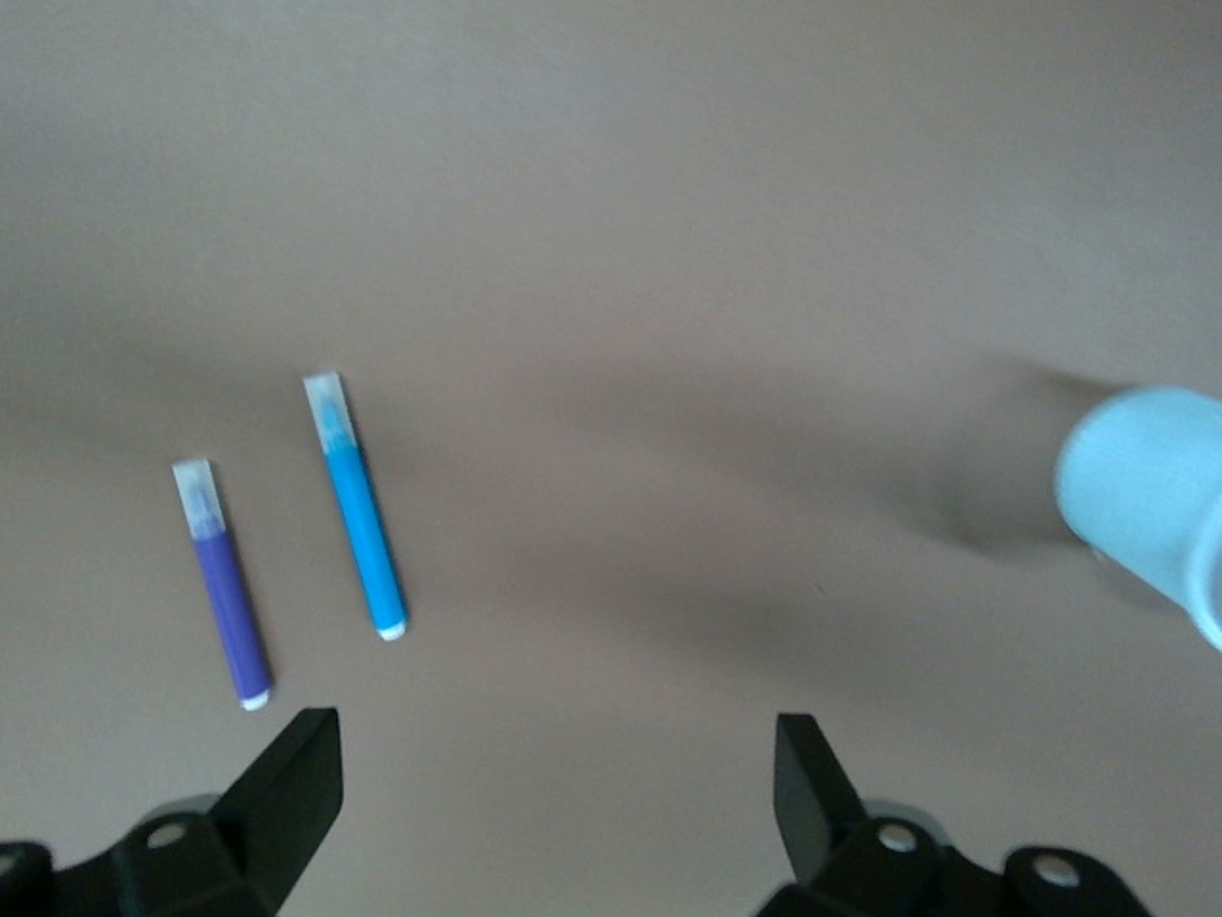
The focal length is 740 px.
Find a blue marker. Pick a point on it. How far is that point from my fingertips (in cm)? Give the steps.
Where the fingertips would meet: pixel (566, 730), depth ≈ 16.4 cm
Blue marker: pixel (358, 507), depth ≈ 34.5 cm
Forward = object depth - fingertip depth = 34.5 - 16.4 = 18.1 cm
Right of the fingertips ≈ -10.9 cm
Down from the fingertips ≈ -3.8 cm
Total distance = √(forward² + right² + down²) = √(18.1² + (-10.9)² + (-3.8)²) = 21.5 cm
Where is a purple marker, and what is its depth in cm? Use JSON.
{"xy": [224, 583], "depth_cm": 35.6}
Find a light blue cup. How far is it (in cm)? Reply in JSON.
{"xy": [1154, 499], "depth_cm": 27.8}
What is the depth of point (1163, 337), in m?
0.323
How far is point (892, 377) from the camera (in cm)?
33.1
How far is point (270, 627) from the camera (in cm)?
37.5
